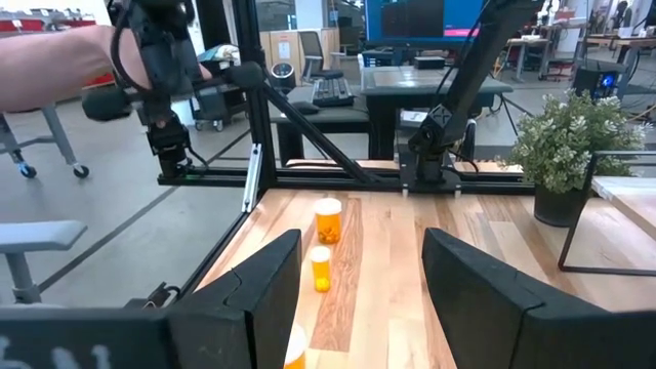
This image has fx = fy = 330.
[INFO] the white cap at pixel 326,205 side-to-side offset: left by 1.9 cm
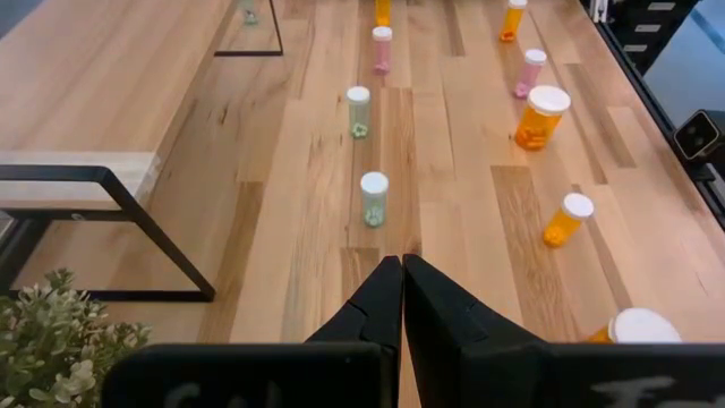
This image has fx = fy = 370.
[INFO] the white cap at pixel 638,326 side-to-side offset: right by 18.9 cm
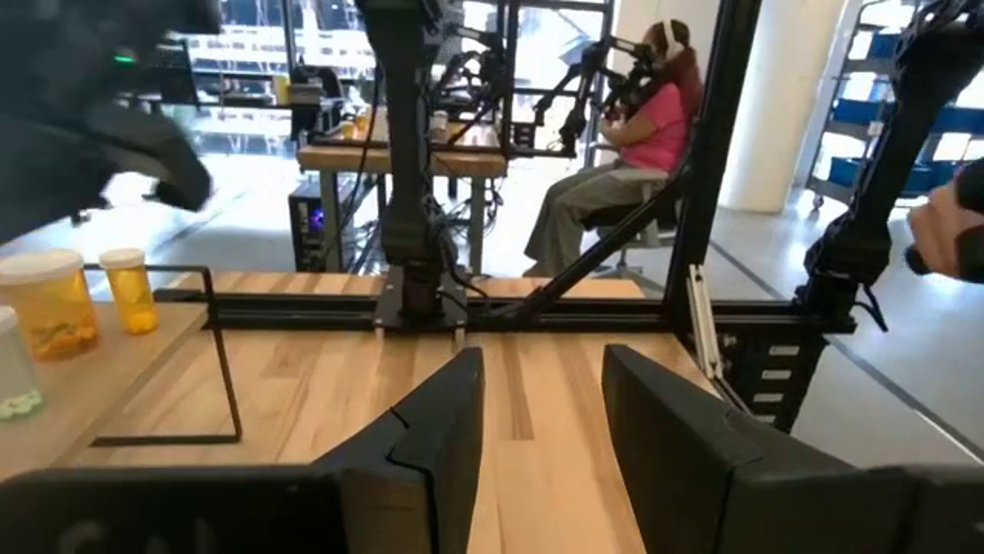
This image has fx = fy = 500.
[INFO] the small bottle at pixel 120,262 side-to-side offset: left by 27.8 cm
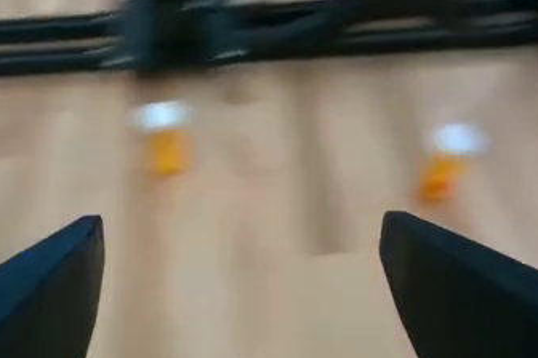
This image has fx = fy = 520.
[INFO] the white cap at pixel 162,115 side-to-side offset: left by 3.5 cm
